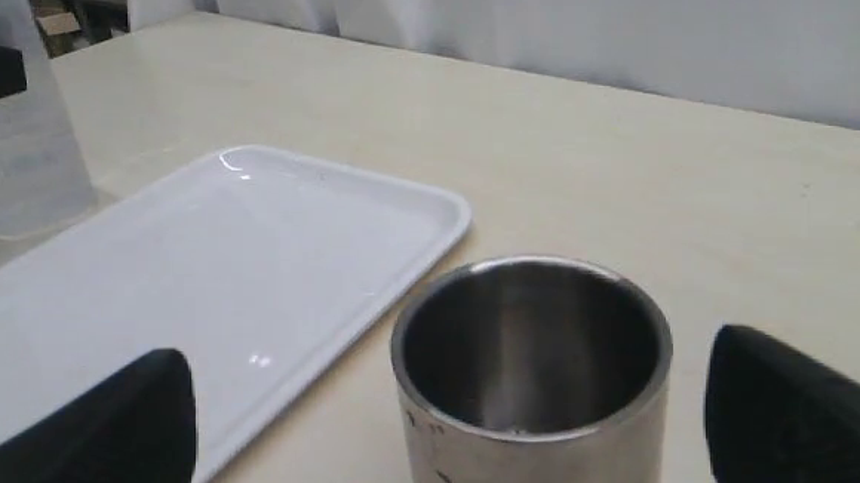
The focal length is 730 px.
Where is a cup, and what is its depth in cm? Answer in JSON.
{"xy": [531, 360], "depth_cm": 23.0}
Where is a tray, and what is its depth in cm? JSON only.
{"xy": [258, 257], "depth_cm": 37.9}
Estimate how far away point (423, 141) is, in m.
0.483
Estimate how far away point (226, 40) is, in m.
0.728
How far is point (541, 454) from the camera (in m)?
0.162
